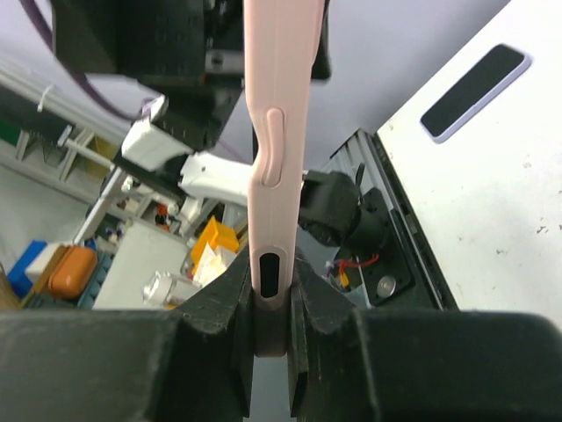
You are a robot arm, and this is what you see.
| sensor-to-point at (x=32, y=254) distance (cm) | 227.8 |
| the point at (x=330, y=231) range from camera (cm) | 44.0 |
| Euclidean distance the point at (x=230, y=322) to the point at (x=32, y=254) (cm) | 276.0 |
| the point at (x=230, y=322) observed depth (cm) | 6.9 |
